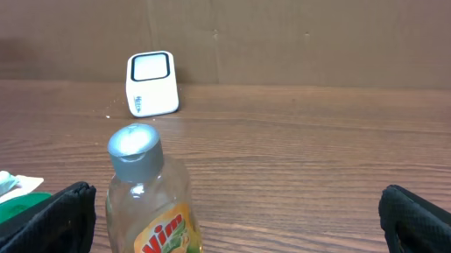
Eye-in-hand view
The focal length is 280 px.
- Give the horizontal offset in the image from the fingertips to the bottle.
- 6.0 centimeters left
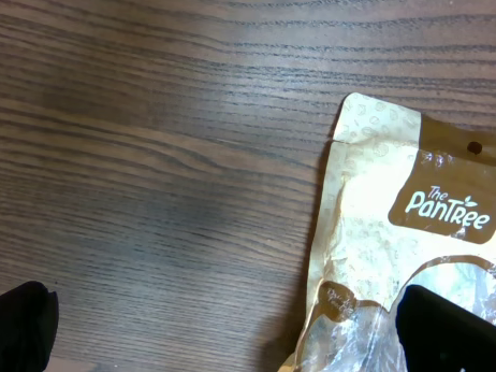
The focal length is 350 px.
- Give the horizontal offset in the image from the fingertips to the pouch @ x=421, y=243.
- 11.8 centimeters right
